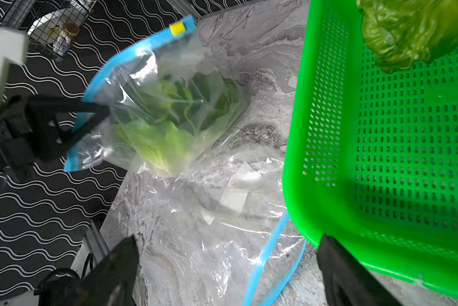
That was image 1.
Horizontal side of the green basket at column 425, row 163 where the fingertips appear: left
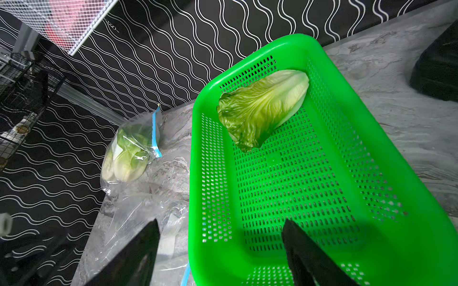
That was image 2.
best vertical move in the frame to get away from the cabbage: down
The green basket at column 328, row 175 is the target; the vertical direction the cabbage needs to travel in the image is down.
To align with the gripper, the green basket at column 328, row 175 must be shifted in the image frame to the left.
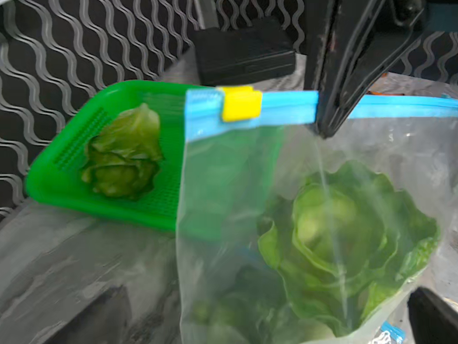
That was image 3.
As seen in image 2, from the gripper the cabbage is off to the right.
